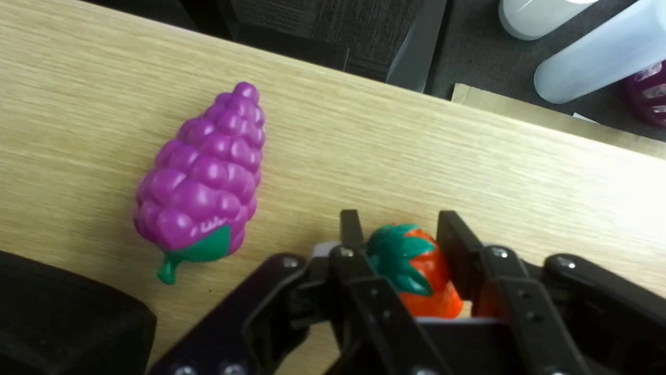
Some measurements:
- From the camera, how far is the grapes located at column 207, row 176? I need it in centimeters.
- Roughly 14.2cm.
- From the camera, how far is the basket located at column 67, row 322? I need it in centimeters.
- Roughly 13.7cm.
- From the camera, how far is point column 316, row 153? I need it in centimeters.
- Roughly 18.6cm.
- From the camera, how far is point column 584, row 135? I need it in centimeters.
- Roughly 42.1cm.
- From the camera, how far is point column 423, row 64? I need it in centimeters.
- Roughly 49.6cm.
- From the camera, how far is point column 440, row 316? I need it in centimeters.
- Roughly 14.4cm.
